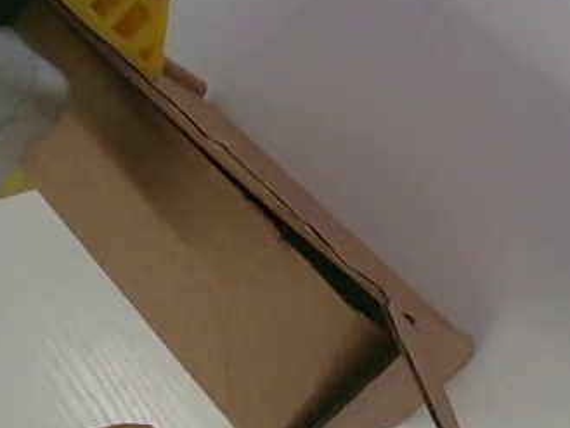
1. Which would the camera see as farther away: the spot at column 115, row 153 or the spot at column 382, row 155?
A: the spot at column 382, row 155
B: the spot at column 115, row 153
A
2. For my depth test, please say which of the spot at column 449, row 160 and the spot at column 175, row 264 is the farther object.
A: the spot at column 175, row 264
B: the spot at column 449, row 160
B
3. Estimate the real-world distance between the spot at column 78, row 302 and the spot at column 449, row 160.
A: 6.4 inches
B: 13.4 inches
A
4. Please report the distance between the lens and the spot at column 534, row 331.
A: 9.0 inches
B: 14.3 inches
A
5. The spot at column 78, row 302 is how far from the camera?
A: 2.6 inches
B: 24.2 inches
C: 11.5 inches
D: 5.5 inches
C
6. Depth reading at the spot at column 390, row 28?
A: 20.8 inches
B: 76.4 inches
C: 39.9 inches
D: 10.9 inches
D
